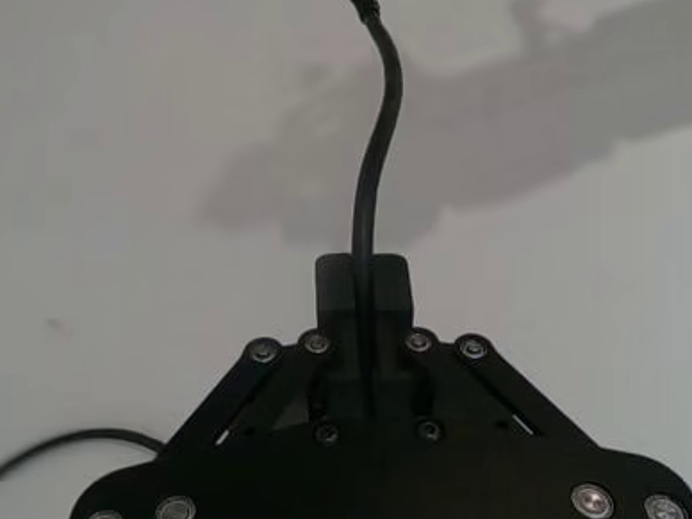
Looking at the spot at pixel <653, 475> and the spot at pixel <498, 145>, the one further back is the spot at pixel <498, 145>.
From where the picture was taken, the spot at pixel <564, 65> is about 14.4 inches away.
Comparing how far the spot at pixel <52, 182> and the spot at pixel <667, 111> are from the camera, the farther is the spot at pixel <52, 182>.
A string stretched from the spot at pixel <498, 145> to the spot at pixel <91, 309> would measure 9.0 inches.
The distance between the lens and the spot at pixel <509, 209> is 13.3 inches.
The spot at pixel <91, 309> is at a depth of 14.7 inches.
